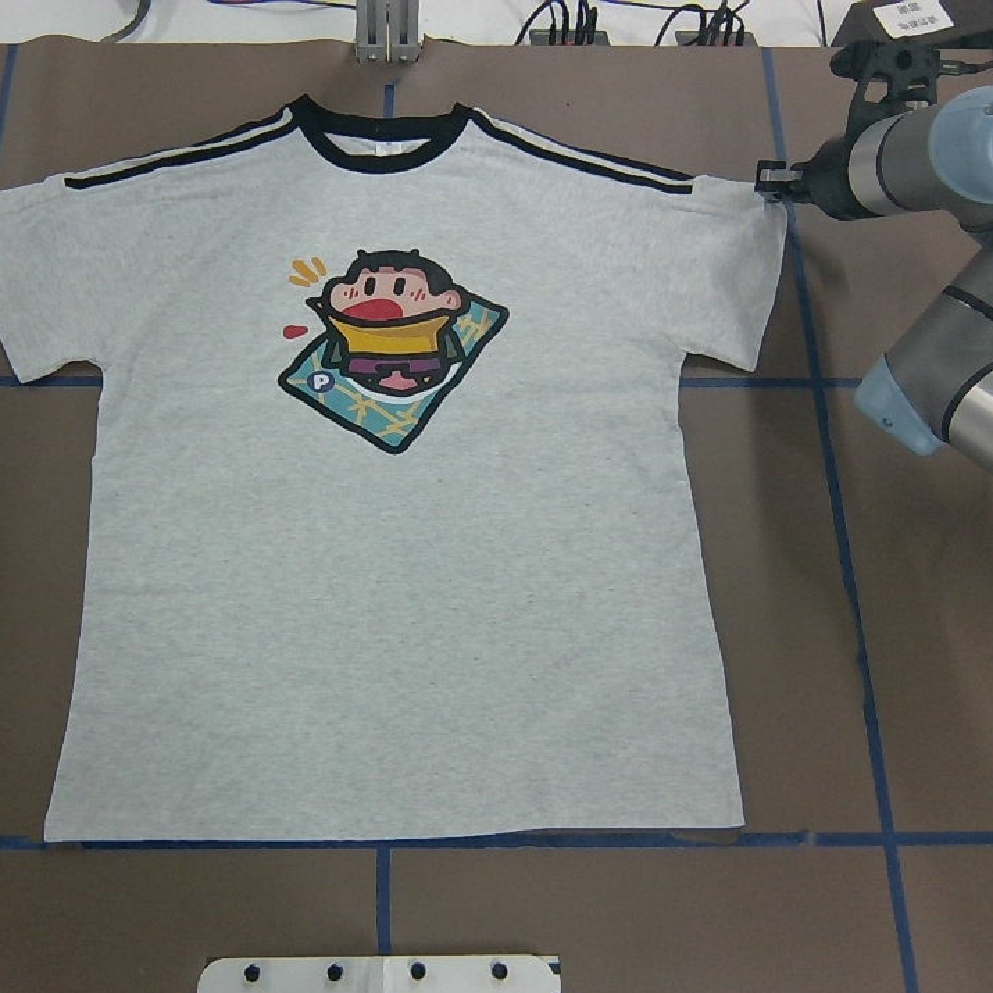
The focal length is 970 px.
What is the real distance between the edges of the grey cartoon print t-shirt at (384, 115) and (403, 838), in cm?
69.9
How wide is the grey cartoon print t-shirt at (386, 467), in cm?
53.0
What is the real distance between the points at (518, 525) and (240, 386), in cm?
28.3
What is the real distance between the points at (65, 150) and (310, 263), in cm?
28.3
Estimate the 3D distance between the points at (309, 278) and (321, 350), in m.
0.08
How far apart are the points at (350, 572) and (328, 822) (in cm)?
20.3
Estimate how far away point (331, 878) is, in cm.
74.4
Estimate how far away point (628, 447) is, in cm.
87.3
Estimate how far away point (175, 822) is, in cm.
75.7
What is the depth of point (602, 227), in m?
0.96
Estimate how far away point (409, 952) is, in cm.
71.8
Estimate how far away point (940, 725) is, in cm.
79.2
